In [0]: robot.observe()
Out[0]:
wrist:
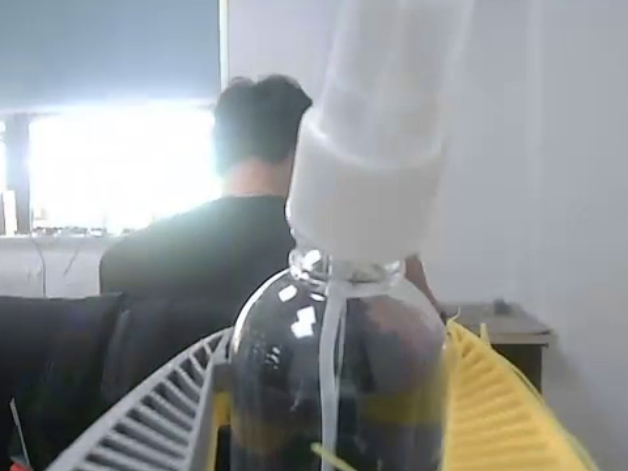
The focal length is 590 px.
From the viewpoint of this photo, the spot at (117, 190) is 2.67 m away.
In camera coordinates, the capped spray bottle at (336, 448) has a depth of 0.11 m.
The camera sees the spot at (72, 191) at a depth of 2.70 m.
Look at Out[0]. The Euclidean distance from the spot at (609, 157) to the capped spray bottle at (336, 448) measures 1.63 m.
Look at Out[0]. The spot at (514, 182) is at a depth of 1.91 m.
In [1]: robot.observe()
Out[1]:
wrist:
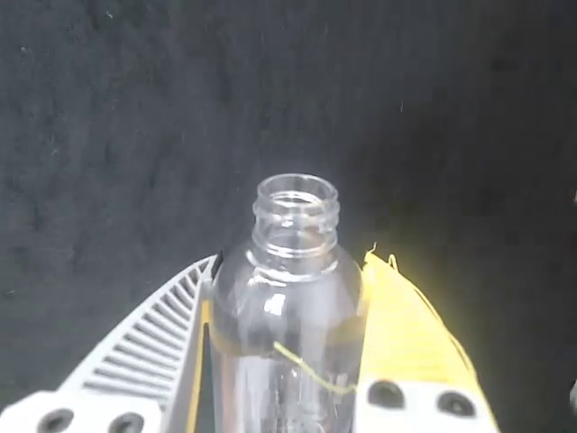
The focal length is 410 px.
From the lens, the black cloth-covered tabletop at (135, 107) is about 0.20 m away.
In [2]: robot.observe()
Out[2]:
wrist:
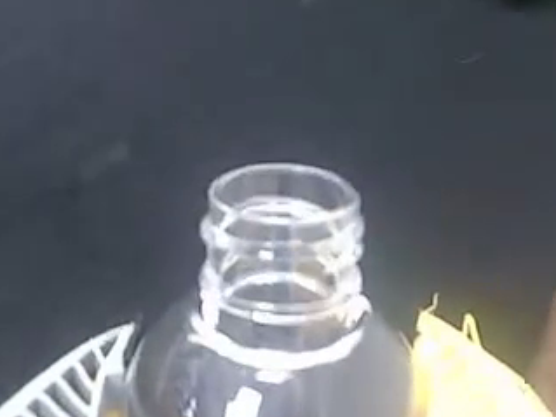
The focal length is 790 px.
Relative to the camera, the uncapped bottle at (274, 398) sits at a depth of 0.10 m.
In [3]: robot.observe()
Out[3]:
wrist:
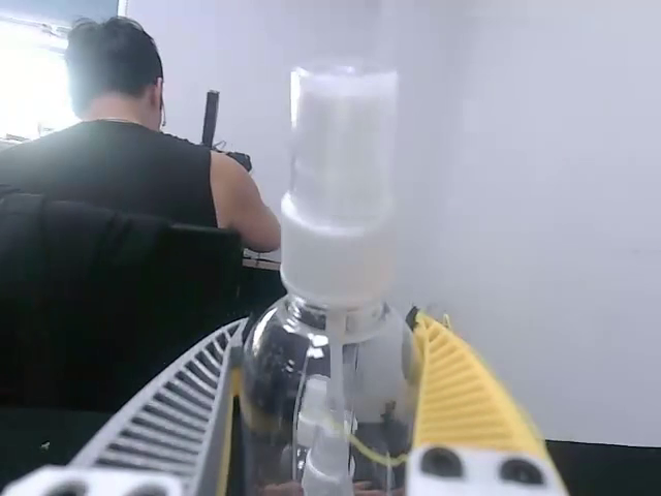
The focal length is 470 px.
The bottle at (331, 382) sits 0.10 m from the camera.
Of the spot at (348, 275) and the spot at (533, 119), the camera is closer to the spot at (348, 275).
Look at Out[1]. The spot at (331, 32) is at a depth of 0.19 m.
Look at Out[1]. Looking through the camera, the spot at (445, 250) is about 0.20 m away.
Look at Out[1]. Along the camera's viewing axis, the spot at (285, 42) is 0.19 m out.
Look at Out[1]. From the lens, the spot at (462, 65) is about 0.18 m away.
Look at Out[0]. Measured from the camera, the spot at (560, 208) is 1.75 m away.
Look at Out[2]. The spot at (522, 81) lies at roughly 0.41 m from the camera.
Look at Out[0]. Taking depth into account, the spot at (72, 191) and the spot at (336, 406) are 2.83 m apart.
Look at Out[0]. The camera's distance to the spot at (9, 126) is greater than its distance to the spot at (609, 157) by 1.19 m.
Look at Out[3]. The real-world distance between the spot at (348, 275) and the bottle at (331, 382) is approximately 0.03 m.
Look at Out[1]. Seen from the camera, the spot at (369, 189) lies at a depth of 0.20 m.
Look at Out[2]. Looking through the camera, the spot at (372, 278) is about 0.33 m away.
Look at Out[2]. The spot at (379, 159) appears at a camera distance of 0.36 m.
